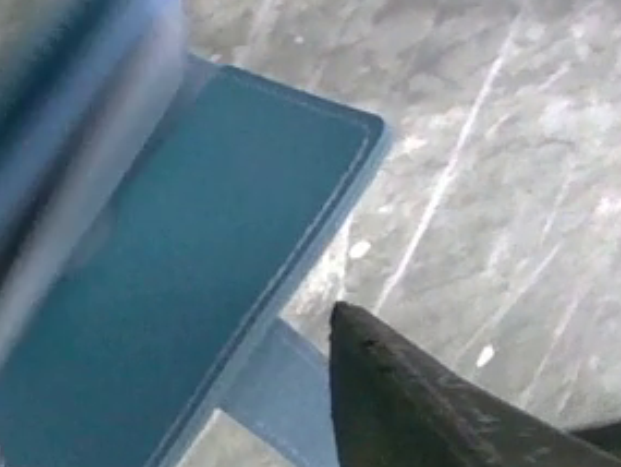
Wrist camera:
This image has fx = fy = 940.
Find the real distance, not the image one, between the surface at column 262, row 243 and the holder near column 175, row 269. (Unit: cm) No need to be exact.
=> 2 cm
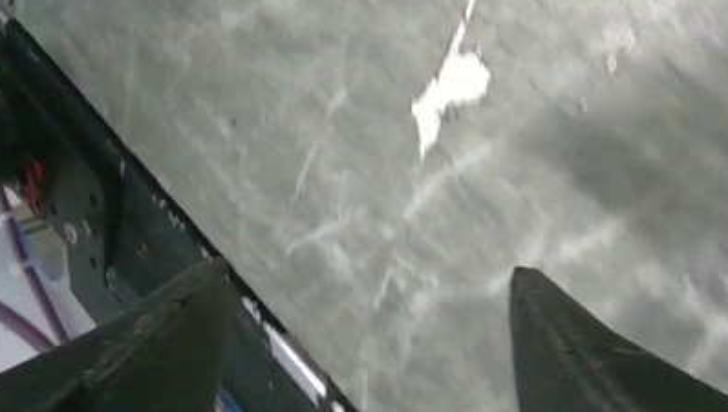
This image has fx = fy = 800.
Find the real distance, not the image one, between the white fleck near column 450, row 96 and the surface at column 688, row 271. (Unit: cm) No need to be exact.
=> 7 cm
